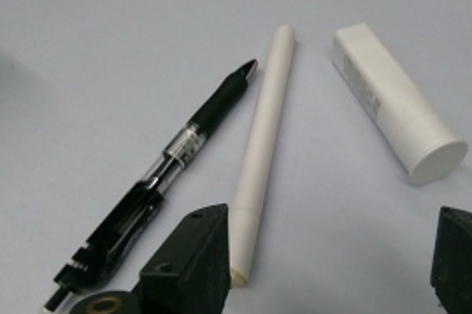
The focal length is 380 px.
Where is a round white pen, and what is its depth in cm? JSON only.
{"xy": [246, 207], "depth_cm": 15.3}
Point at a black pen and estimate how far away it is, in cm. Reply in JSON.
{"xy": [92, 267], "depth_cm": 14.4}
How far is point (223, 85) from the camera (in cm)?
18.9
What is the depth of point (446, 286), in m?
0.093
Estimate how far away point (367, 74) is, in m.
0.178
